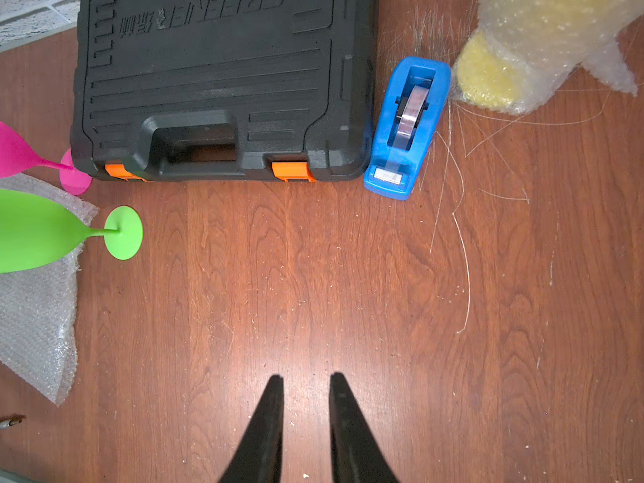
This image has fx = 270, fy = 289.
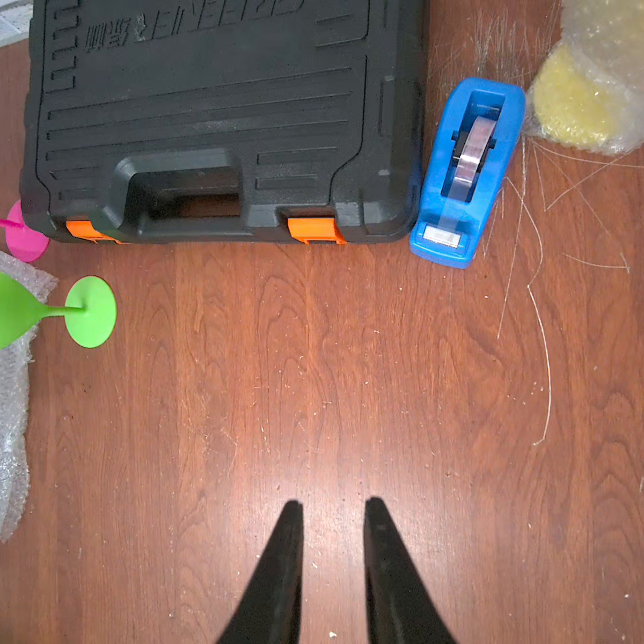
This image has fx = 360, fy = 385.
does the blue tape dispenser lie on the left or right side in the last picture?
Right.
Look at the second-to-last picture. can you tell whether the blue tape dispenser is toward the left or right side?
Right.
